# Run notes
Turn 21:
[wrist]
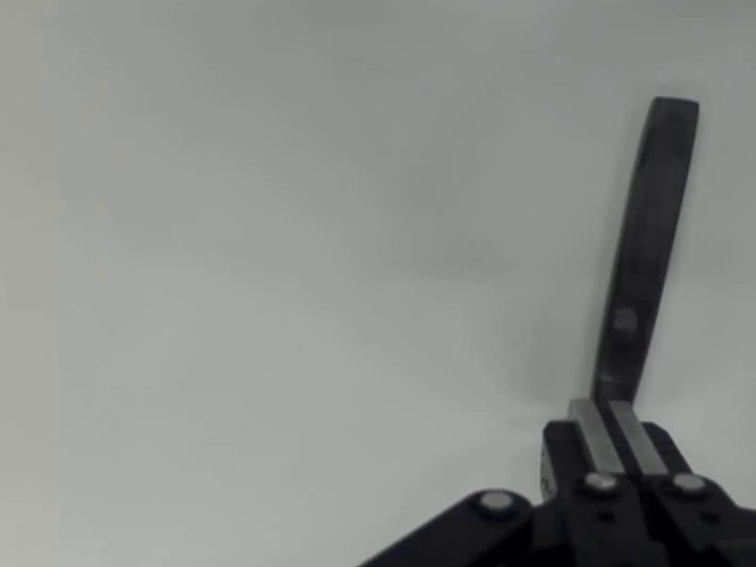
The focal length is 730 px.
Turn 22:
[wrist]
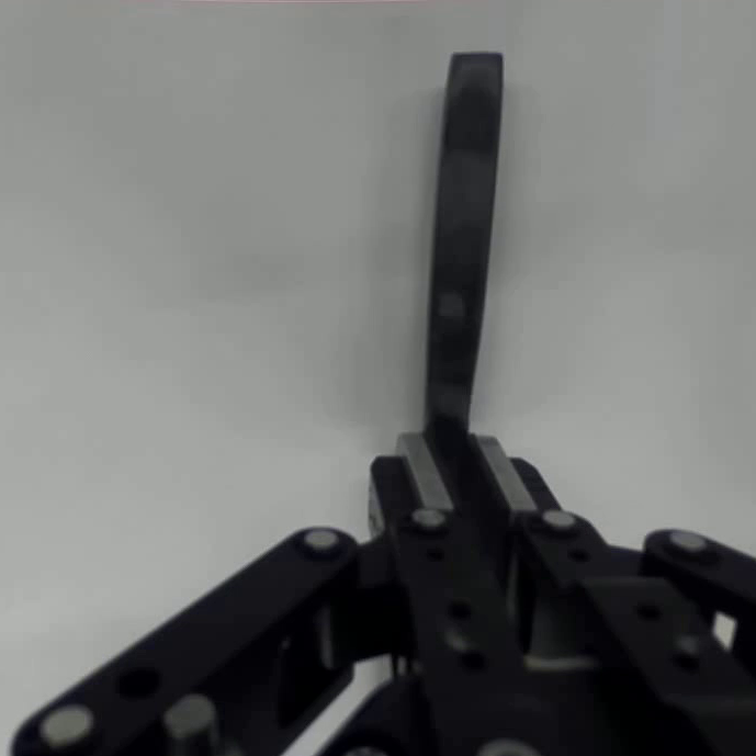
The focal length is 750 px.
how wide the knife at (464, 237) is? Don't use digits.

one centimetre

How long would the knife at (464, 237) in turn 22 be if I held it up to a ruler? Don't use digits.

seven centimetres

